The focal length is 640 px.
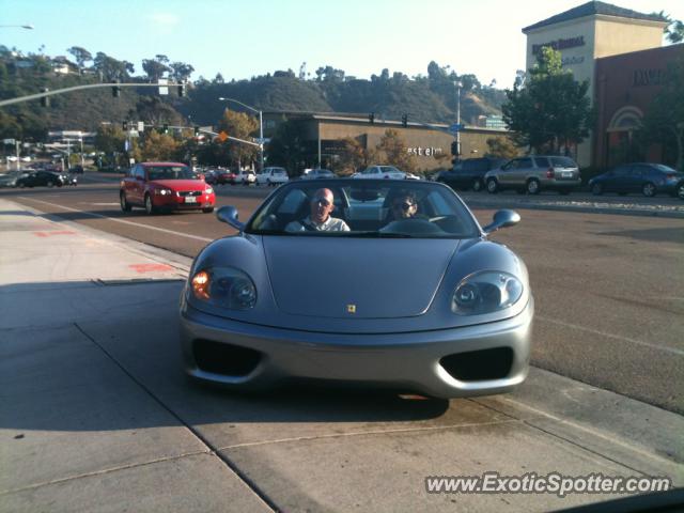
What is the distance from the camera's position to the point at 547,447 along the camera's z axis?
10.7 ft

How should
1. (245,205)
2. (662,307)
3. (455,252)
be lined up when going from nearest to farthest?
(455,252), (662,307), (245,205)

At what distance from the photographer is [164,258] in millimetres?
10109

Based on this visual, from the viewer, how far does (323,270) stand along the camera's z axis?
369 cm

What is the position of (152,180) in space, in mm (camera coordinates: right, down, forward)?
(-5790, -2332, 19672)

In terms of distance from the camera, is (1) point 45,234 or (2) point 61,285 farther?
(1) point 45,234

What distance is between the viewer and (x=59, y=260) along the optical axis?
962cm

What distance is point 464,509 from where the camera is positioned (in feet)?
8.75

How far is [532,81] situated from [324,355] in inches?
1654

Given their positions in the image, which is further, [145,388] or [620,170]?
[620,170]

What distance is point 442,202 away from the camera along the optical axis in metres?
5.07

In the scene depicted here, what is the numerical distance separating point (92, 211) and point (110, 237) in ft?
33.0

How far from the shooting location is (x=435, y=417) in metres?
3.61

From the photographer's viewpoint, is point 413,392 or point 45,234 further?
point 45,234

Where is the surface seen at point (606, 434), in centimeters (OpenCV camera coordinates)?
(141, 95, 345)

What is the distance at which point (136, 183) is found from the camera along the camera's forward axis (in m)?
20.3

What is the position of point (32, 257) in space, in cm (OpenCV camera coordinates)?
(-481, 1, 1002)

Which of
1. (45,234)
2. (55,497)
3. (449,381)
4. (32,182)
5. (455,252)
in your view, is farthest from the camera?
(32,182)

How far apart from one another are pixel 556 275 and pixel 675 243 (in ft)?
15.2

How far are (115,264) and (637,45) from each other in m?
49.1

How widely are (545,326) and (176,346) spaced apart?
319cm

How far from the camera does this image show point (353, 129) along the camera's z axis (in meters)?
76.6

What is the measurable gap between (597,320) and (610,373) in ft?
5.31
